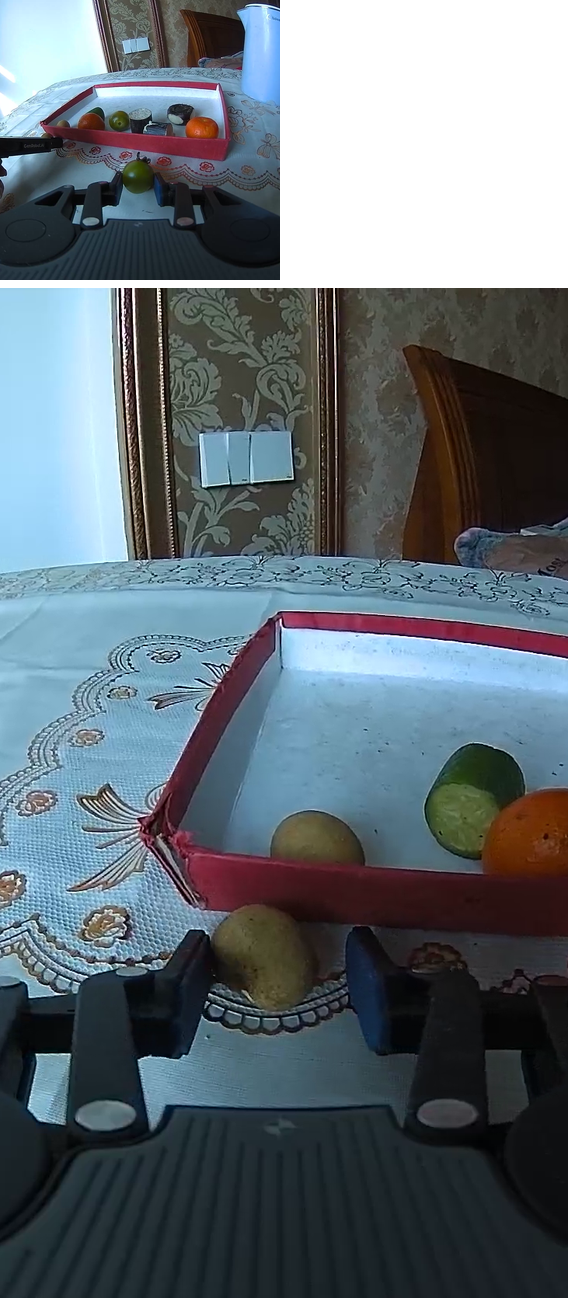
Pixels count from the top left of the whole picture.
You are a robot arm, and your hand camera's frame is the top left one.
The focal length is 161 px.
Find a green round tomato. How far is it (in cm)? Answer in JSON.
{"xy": [138, 177], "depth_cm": 13.1}
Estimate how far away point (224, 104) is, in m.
0.224
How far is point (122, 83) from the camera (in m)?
0.381
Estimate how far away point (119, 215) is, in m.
0.143
